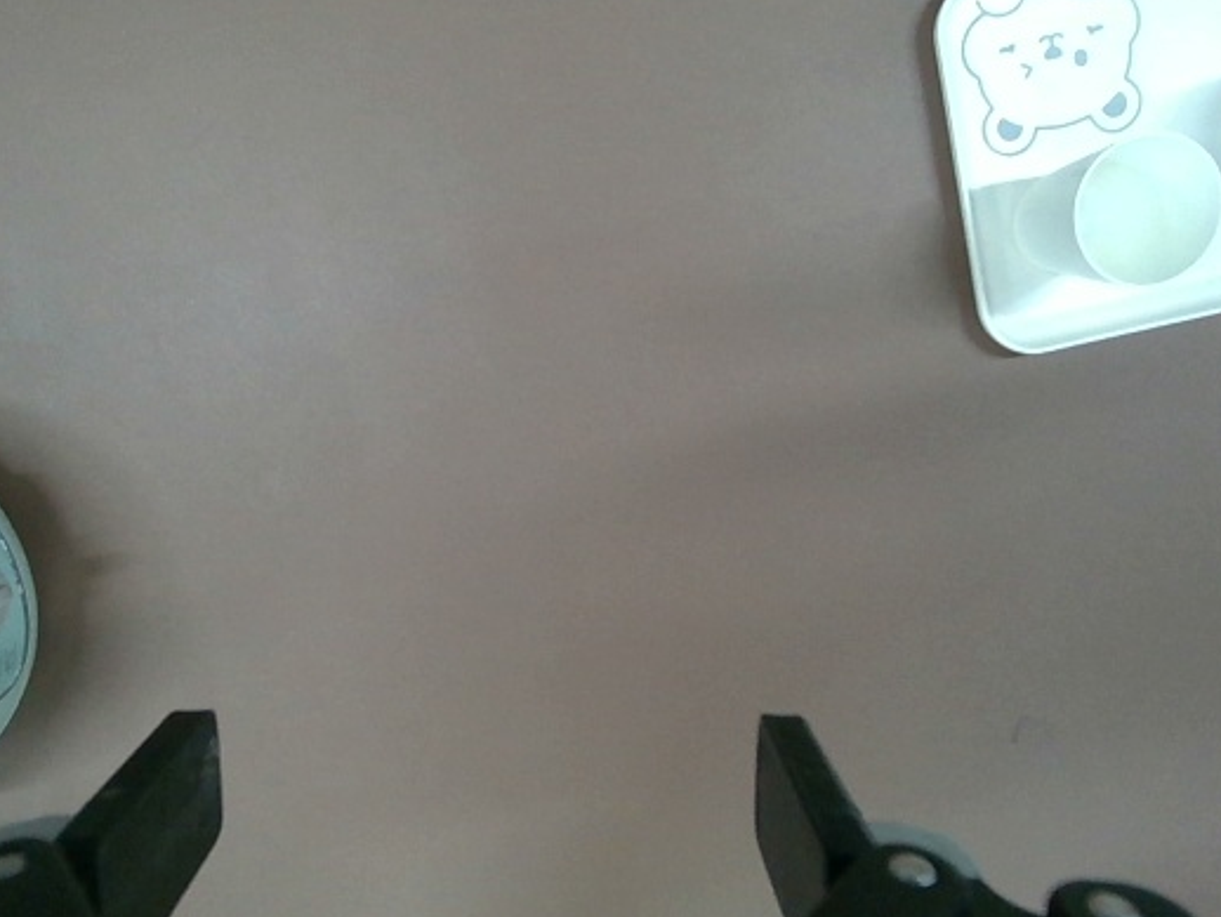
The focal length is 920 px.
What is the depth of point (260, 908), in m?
0.599
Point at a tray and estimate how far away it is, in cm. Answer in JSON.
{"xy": [1090, 48], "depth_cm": 52.4}
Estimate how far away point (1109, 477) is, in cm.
56.0
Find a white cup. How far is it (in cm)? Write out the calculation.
Position in the image: (1132, 213)
Edge pixels: (1120, 142), (1120, 281)
Apparent span = 281 - 142 = 139 px
True span: about 7.1 cm
Distance = focal length * true span / apparent span = 920 * 7.1 / 139 = 47.0 cm
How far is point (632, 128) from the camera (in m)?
0.532
